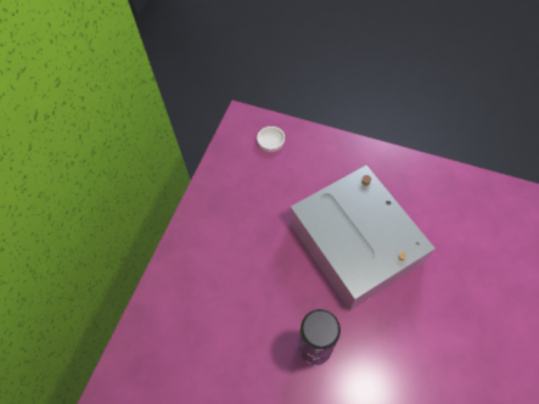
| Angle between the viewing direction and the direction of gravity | 28 deg |
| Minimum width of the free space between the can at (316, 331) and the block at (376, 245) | 2.2 in |
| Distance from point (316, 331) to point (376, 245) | 7.6 in |
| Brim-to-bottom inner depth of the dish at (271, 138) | 0.4 in |
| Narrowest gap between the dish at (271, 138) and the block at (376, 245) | 5.7 in |
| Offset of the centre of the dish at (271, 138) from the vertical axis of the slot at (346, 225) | 9.7 in |
